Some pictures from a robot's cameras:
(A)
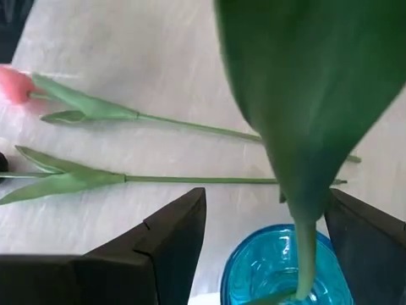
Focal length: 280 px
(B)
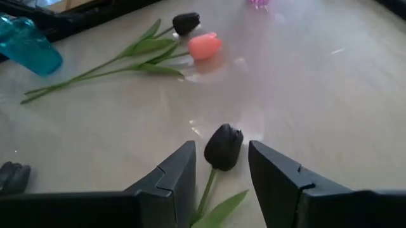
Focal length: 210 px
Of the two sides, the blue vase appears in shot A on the right.
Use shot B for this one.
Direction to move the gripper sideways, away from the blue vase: right.
